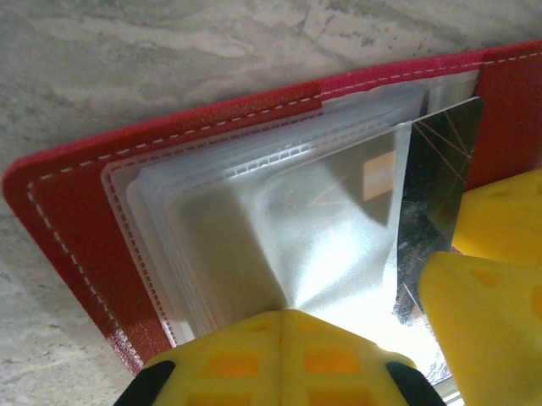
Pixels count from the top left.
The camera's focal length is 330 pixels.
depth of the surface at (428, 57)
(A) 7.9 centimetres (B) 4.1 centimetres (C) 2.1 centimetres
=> (A)
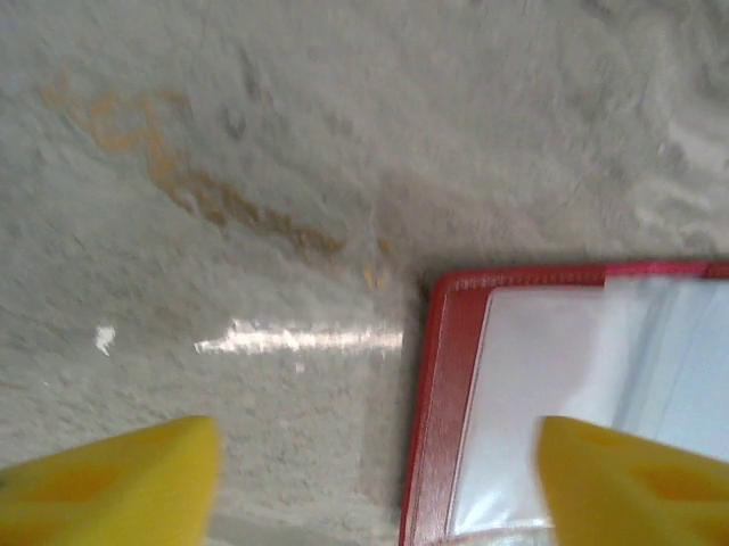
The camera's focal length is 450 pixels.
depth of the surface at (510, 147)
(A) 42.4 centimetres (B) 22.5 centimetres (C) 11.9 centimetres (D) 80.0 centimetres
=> (C)
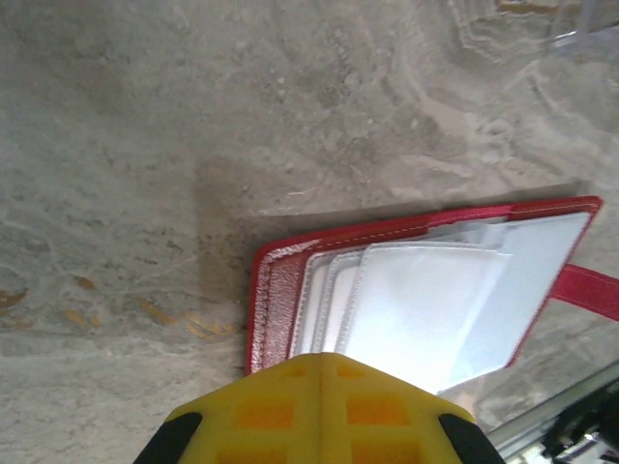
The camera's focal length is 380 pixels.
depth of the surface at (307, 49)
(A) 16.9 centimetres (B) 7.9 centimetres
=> (B)
